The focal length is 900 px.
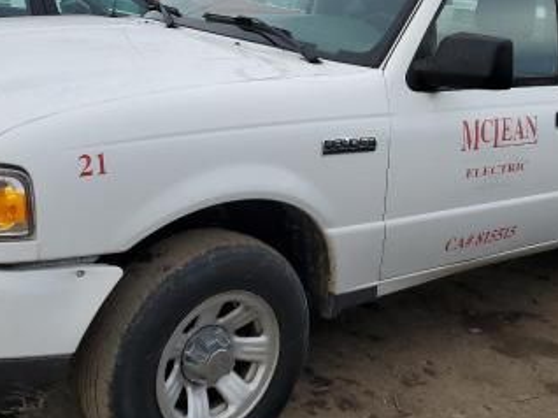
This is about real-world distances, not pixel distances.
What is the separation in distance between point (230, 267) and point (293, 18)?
1236 millimetres

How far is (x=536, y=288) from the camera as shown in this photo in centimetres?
521

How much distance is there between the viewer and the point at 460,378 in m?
3.96

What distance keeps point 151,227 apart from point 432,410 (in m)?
1.58

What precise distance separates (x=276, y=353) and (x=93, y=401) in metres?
0.66

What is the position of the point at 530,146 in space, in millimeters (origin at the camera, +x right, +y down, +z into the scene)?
(1072, -265, 3752)

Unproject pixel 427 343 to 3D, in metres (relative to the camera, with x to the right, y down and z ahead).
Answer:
(0.71, 0.64, 4.28)

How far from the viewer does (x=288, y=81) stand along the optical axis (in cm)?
299

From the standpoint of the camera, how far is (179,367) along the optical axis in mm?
2959

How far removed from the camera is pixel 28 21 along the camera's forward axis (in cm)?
363

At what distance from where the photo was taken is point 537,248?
4.15m

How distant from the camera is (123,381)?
8.94 feet

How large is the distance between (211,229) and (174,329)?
354mm

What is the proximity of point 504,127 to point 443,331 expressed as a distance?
4.13 feet

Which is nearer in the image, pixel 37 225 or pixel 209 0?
pixel 37 225

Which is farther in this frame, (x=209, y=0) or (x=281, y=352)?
(x=209, y=0)

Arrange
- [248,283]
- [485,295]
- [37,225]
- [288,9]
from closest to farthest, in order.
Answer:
1. [37,225]
2. [248,283]
3. [288,9]
4. [485,295]

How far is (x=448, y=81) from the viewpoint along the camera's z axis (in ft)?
10.6

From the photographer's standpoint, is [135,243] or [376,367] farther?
[376,367]

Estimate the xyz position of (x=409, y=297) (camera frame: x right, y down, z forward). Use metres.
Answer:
(0.71, 0.48, 4.83)

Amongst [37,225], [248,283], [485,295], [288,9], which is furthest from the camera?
[485,295]

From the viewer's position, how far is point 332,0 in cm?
358

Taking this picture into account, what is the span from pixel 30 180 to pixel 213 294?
709 mm
